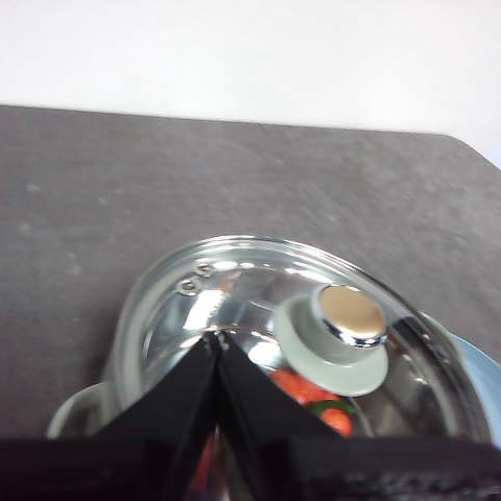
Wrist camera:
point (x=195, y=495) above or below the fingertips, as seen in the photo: below
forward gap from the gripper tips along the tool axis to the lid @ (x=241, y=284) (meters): 0.225
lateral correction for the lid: right
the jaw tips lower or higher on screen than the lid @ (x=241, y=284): lower
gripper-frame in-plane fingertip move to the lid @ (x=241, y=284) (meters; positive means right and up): [0.019, -0.079]
